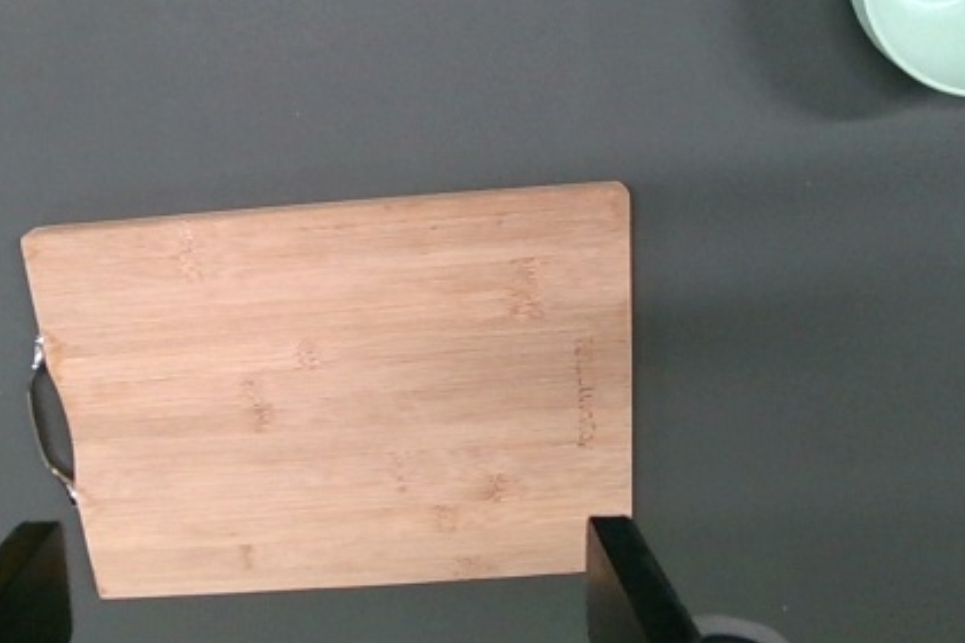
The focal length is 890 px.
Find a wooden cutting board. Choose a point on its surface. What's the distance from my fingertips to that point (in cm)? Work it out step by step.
Where the fingertips would meet: at (330, 575), depth ≈ 16.4 cm
Wooden cutting board: at (371, 391), depth ≈ 50.8 cm
Ahead = object depth − fingertip depth = 50.8 − 16.4 = 34.4 cm
Right of the fingertips ≈ 0.2 cm
Down from the fingertips ≈ 2.5 cm
Distance = √(ahead² + right² + down²) = √(34.4² + 0.2² + 2.5²) = 34.5 cm
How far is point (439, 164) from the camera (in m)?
0.483
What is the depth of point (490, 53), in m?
0.467
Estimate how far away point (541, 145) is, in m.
0.479
